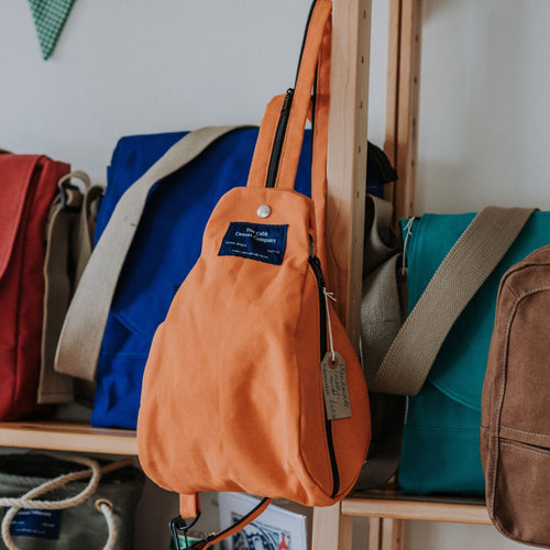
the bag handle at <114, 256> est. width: 4.3 centimeters
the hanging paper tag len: 7.5 centimeters
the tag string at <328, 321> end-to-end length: 8.5 centimeters
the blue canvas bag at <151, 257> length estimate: 45.1 centimeters
